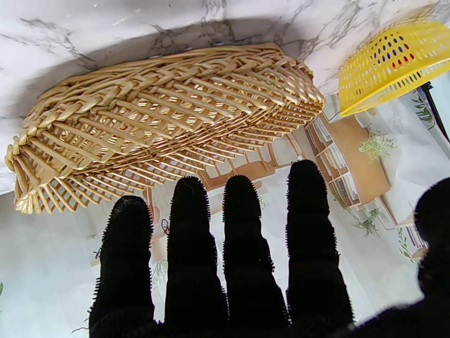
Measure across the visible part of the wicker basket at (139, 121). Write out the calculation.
True size ~ 26.4 cm
Opposite edges: (6, 163), (311, 72)
Apparent size = sqrt((311 - 6)**2 + (163 - 72)**2) = 318 px
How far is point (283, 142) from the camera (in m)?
0.919
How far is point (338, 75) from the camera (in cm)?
44.1
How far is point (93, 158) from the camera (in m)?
0.162
